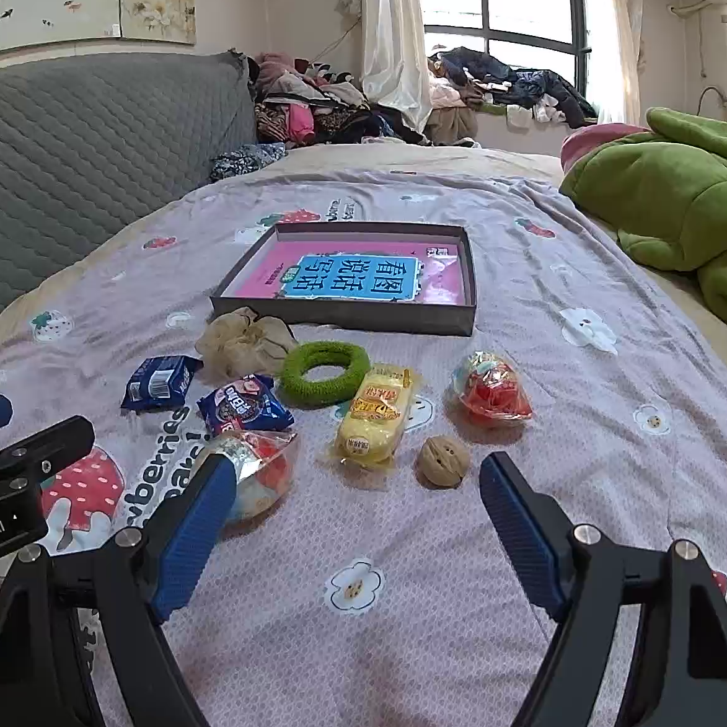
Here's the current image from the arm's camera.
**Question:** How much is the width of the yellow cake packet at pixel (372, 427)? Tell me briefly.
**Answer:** Around 4 centimeters, I'd say.

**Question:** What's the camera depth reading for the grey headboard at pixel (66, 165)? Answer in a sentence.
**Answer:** The camera is 63 centimeters from the grey headboard at pixel (66, 165).

